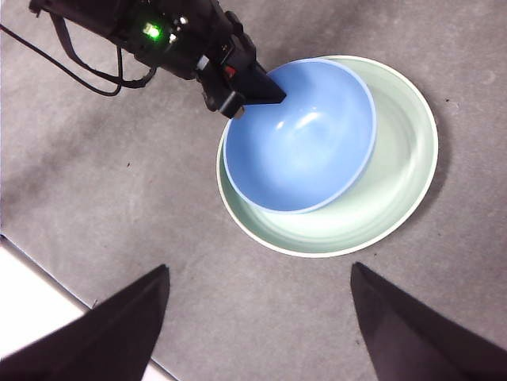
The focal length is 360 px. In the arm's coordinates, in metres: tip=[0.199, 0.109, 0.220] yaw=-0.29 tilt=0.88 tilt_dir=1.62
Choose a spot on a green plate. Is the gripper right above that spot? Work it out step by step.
Green plate: at (393, 186)
Spot straight below the gripper: (350, 325)
Error right in the picture ~ 0.050 m
Error up in the picture ~ 0.113 m
Picture right, in the arm's axes = (cos(yaw), sin(yaw)) = (cos(-0.29), sin(-0.29)) = (0.958, -0.286)
Picture up, in the arm's axes = (-sin(yaw), cos(yaw)) = (0.286, 0.958)
Move = error right * picture right + error up * picture up = 0.050 * (0.958, -0.286) + 0.113 * (0.286, 0.958) = (0.080, 0.094) m
New position = tip + move = (0.199, 0.109) + (0.080, 0.094) = (0.279, 0.203) m
Length of the move = sqrt(0.080**2 + 0.094**2) = 0.123 m
Lined up (within 0.02 m)? 0.123 >= 0.02, so no
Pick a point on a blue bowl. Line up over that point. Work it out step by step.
Blue bowl: at (295, 154)
Spot straight below the gripper: (350, 325)
Error right in the picture ~ -0.033 m
Error up in the picture ~ 0.154 m
Picture right, in the arm's axes = (cos(yaw), sin(yaw)) = (cos(-0.29), sin(-0.29)) = (0.958, -0.286)
Picture up, in the arm's axes = (-sin(yaw), cos(yaw)) = (0.286, 0.958)
Move = error right * picture right + error up * picture up = -0.033 * (0.958, -0.286) + 0.154 * (0.286, 0.958) = (0.012, 0.157) m
New position = tip + move = (0.199, 0.109) + (0.012, 0.157) = (0.211, 0.266) m
Length of the move = sqrt(0.012**2 + 0.157**2) = 0.157 m
Lined up already (within 0.02 m)? 0.157 >= 0.02, so no
